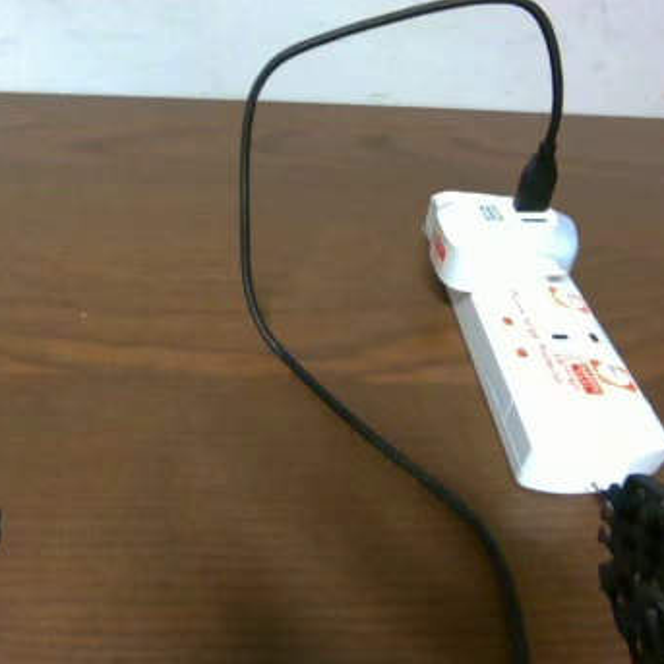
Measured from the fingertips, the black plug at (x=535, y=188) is 0.263 m away.
